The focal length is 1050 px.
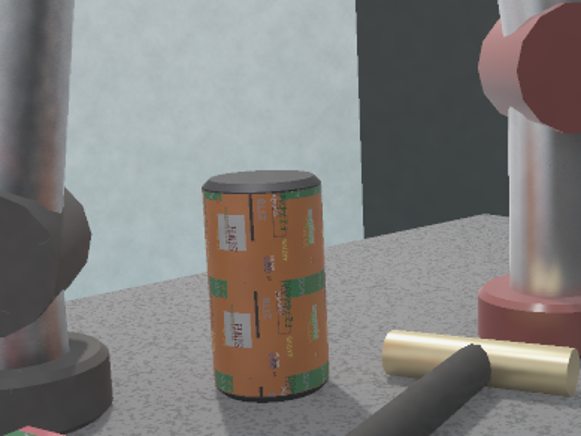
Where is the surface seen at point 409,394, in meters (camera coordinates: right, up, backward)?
(0.058, -0.086, -0.504)

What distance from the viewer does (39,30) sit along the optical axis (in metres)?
0.529

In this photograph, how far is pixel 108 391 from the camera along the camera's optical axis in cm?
57.8

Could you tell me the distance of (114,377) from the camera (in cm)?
64.4

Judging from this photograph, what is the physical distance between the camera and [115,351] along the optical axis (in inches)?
27.46

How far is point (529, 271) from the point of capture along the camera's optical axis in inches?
25.24

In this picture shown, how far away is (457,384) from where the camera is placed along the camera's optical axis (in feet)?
1.745

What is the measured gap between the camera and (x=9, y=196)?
1.745 ft

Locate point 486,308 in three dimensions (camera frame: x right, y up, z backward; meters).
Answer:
(0.123, -0.057, -0.650)

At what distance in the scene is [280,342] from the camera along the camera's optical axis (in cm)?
57.2
